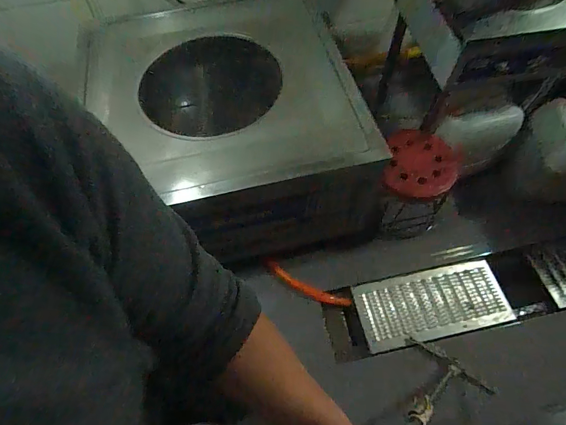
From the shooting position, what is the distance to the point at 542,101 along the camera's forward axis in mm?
1200

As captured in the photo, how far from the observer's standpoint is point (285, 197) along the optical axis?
1.022 metres

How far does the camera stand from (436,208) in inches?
55.61

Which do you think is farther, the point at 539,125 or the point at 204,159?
the point at 539,125

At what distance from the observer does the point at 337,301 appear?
1.365 m

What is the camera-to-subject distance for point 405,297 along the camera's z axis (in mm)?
1347

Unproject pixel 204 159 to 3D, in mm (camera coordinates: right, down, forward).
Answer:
(-235, -157, 979)

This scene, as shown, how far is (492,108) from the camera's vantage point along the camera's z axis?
1.262 meters

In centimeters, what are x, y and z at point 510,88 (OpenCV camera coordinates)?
(82.1, -44.5, 118.8)

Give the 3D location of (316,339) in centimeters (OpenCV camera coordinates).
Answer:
(13.0, 49.2, 127.8)

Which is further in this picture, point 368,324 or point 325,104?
point 368,324

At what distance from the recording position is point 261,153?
0.962m

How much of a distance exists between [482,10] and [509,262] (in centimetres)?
99.0

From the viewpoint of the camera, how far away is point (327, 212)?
137.2cm

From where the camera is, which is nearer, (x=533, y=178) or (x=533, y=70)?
(x=533, y=70)

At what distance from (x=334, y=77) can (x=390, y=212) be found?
2.046ft

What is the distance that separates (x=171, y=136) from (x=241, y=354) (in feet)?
2.713

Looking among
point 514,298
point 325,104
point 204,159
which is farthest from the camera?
point 514,298

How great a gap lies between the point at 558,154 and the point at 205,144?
1.337 m

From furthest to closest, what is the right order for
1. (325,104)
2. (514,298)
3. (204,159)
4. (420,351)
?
(514,298) → (420,351) → (325,104) → (204,159)

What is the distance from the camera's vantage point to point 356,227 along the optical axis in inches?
55.35

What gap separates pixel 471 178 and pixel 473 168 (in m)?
0.046

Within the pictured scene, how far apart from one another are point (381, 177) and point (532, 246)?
74.4 centimetres
